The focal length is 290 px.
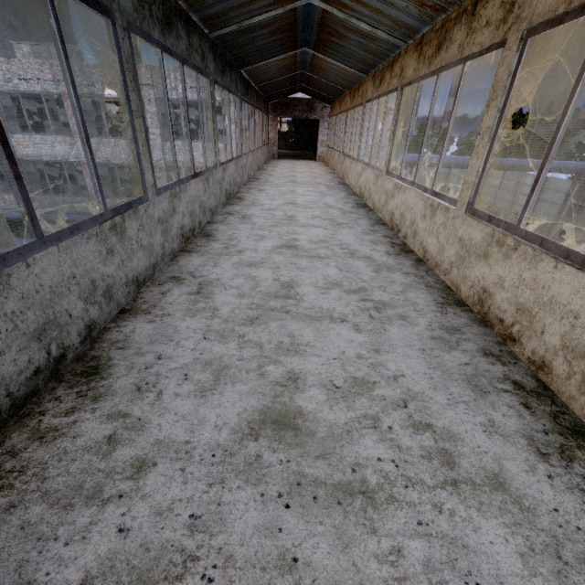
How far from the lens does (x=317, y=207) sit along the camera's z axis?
22.4 feet

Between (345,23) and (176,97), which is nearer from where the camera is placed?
(345,23)

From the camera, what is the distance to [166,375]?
2.03 metres

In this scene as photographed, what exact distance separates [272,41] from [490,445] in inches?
318

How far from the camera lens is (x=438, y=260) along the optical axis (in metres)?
3.71

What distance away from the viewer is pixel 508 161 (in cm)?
1576

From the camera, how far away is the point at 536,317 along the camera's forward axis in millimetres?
2215

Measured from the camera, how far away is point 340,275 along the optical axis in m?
3.57

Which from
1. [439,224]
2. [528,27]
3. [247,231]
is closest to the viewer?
[528,27]

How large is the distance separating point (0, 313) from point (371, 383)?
2240mm

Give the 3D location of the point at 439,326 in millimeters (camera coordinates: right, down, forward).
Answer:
(1348, 315, 2688)

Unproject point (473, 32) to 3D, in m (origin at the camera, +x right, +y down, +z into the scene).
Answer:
(1.95, -2.80, 3.15)

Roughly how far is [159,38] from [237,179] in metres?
4.83

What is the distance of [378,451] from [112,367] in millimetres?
1834

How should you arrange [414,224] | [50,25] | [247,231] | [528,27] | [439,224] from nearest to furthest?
[50,25] → [528,27] → [439,224] → [414,224] → [247,231]

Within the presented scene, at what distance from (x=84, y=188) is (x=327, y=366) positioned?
30.7 metres

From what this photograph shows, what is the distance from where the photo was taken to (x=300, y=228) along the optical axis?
527 cm

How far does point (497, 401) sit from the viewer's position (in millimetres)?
1941

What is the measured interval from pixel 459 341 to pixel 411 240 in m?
2.42

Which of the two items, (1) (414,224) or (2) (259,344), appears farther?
(1) (414,224)

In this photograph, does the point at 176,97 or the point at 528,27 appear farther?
the point at 176,97

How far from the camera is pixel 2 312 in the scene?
1.59 metres

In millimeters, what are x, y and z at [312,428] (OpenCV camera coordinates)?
(115, 794, 1710)
